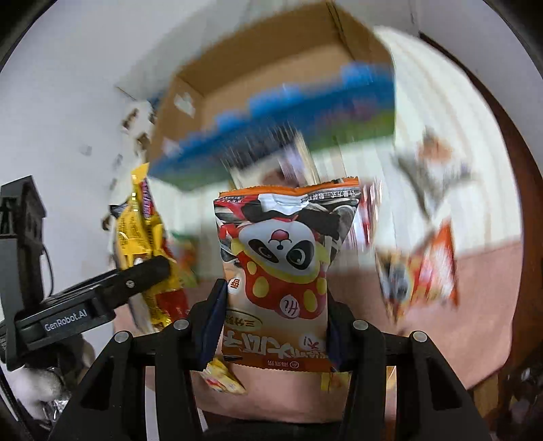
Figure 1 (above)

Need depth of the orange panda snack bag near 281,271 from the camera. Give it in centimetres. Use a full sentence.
The range from the camera to the orange panda snack bag near 281,271 is 9.3 centimeters.
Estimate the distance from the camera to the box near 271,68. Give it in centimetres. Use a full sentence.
The box near 271,68 sits 29.0 centimeters from the camera.
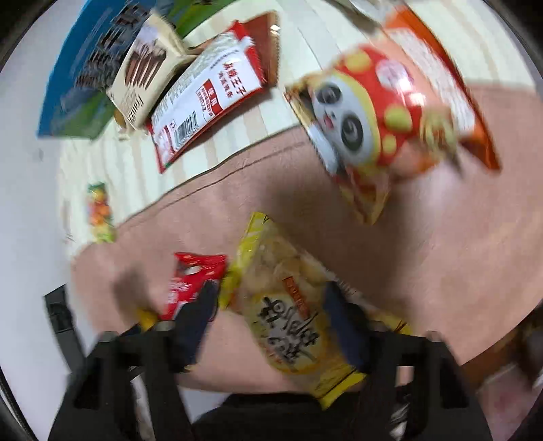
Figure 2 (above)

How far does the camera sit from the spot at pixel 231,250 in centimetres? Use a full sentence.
The image puts the spot at pixel 231,250 at a depth of 17.4 centimeters.
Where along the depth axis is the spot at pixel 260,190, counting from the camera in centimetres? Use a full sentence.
The spot at pixel 260,190 is at a depth of 15.6 centimeters.
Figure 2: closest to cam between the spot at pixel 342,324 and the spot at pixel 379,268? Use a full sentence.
Of the spot at pixel 342,324 and the spot at pixel 379,268, the shallower in depth is the spot at pixel 342,324.
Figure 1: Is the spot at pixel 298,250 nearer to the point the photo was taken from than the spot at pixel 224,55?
yep
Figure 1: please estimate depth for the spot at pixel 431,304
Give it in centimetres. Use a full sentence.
Seen from the camera, the spot at pixel 431,304 lies at a depth of 15.8 centimeters.
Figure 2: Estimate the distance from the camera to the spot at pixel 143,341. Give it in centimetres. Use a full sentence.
In camera coordinates, the spot at pixel 143,341 has a depth of 6.1 centimeters.
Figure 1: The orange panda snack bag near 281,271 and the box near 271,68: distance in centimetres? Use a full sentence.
Going straight from the orange panda snack bag near 281,271 to the box near 271,68 covers 36.6 centimeters.
